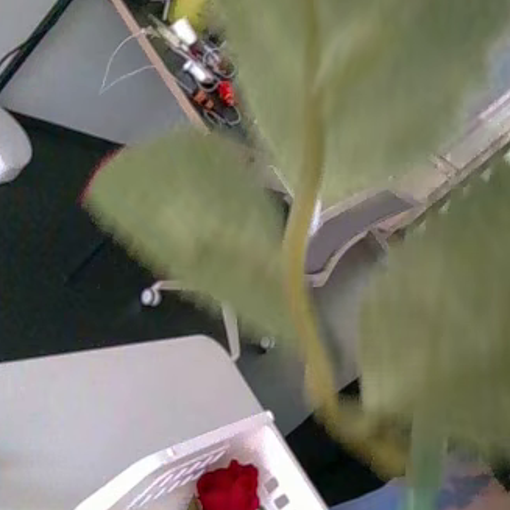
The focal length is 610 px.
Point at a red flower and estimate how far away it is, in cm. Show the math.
Pixel: (225, 499)
Edges: (203, 509), (256, 486)
Size in the image = sqrt((256 - 203)^2 + (509 - 486)^2) = 58 px
True size: about 6.7 cm
Depth = focal length * true size / size in the image = 610 * 6.7 / 58 = 70.5 cm
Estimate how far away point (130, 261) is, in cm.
234.3
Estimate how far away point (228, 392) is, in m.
0.983
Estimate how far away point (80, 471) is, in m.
0.673
